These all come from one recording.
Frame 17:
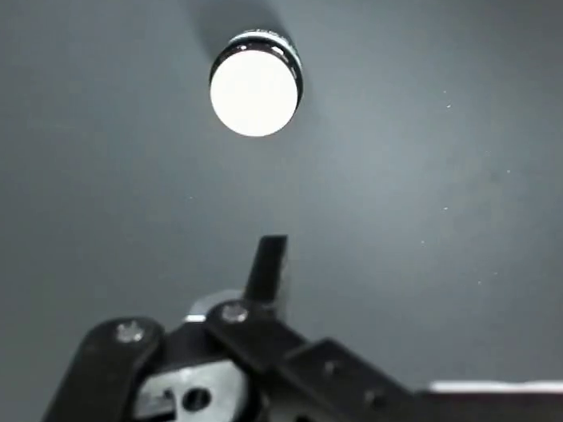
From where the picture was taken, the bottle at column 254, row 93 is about 0.37 m away.
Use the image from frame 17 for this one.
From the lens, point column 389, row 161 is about 0.51 m away.
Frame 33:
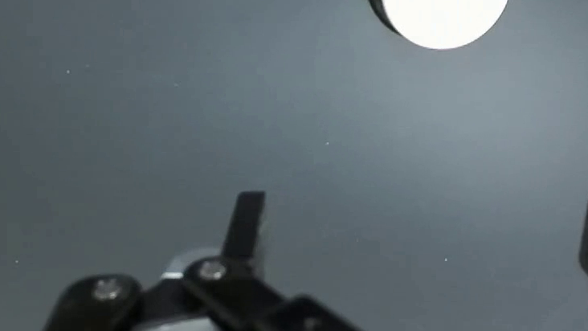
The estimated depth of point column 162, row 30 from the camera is 0.37 m.
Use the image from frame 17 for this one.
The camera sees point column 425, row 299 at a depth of 0.57 m.
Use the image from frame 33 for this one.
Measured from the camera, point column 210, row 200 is 0.43 m away.
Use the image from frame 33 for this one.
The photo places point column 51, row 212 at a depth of 0.43 m.
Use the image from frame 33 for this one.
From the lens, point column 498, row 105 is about 0.39 m away.
